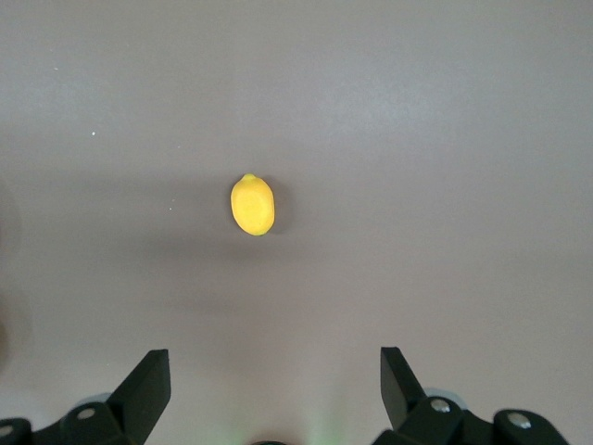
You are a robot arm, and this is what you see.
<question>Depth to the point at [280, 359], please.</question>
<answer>About 61.9 cm</answer>
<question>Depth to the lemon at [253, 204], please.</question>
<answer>About 50.1 cm</answer>
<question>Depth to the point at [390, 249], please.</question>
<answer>About 56.4 cm</answer>
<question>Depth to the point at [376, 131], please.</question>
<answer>About 52.1 cm</answer>
